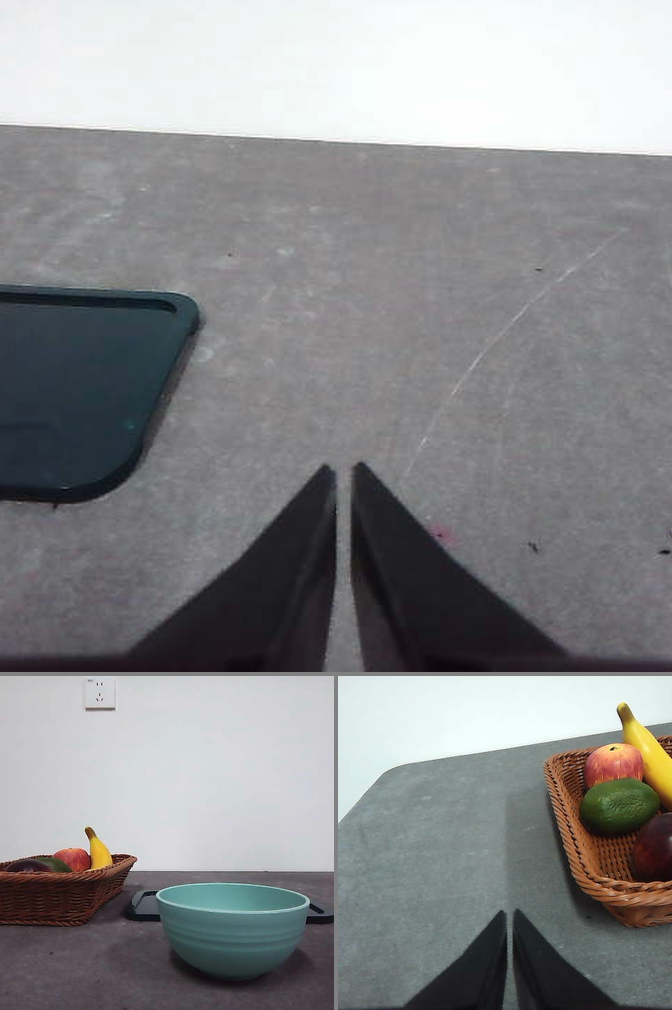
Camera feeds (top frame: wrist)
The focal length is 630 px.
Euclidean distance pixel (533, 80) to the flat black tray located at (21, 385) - 55.8 cm
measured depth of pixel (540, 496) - 27.3 cm
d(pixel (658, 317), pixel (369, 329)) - 18.5 cm
